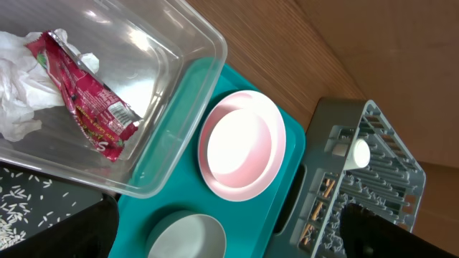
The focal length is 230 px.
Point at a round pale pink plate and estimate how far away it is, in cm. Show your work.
Pixel: (244, 99)
Edges: (242, 91), (242, 201)
Size in the image = 201 - 91 = 110 px
Actual size ≈ 18.3 cm
Distance from the camera = focal length * actual size / size in the image = 230 * 18.3 / 110 = 38.3 cm
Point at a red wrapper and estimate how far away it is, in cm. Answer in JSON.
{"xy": [102, 113], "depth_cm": 26.1}
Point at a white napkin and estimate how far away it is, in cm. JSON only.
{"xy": [29, 92], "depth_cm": 21.4}
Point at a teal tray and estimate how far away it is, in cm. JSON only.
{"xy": [247, 218], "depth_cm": 43.7}
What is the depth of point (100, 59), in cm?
27.2
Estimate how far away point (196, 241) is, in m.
0.37
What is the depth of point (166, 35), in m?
0.30
